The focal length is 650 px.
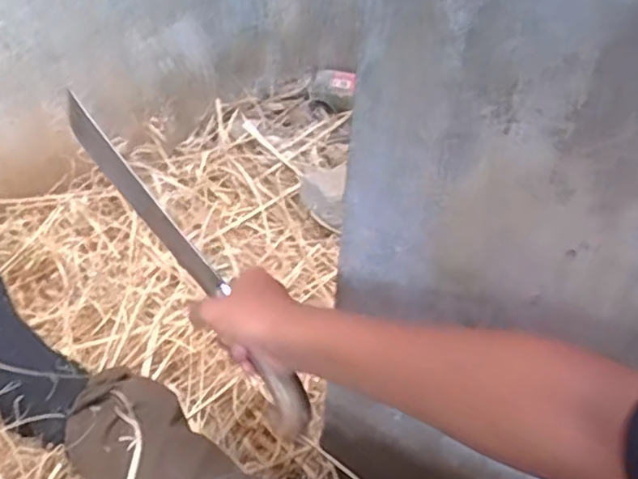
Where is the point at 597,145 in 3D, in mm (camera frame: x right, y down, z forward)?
(162, -55, 375)

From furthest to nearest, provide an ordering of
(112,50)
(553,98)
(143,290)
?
(112,50), (143,290), (553,98)

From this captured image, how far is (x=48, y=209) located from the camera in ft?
3.098

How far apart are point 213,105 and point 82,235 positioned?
0.409 meters

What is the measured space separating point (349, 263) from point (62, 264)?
0.496 meters

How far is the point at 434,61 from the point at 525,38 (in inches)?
2.40

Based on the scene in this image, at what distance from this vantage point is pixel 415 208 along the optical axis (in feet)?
1.580

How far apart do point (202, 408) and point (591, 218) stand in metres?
0.556

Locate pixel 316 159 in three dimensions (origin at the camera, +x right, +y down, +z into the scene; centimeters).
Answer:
(-0.4, -14.7, 118.9)

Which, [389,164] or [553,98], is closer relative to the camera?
[553,98]

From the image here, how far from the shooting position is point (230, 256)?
967 millimetres

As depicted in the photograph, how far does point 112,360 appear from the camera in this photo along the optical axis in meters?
0.832

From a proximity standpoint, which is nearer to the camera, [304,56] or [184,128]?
[184,128]

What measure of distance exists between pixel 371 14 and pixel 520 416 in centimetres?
26.5

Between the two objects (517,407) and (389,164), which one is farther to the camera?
(389,164)

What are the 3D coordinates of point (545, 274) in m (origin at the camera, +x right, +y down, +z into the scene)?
(0.157, 0.024, 0.449)

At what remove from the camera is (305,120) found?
4.175 feet

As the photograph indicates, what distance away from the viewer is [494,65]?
38.2cm

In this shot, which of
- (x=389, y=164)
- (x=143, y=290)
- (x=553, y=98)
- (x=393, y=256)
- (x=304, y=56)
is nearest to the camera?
(x=553, y=98)

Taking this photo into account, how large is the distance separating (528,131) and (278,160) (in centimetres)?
81.9

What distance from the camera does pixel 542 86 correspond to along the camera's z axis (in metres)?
0.373

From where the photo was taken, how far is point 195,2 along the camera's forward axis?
108.6 cm

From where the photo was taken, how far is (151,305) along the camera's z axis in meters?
0.879
